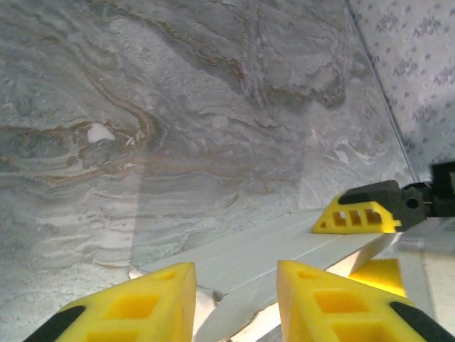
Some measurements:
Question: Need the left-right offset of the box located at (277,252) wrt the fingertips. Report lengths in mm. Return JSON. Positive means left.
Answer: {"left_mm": -28}

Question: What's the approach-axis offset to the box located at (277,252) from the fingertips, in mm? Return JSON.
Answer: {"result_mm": 72}

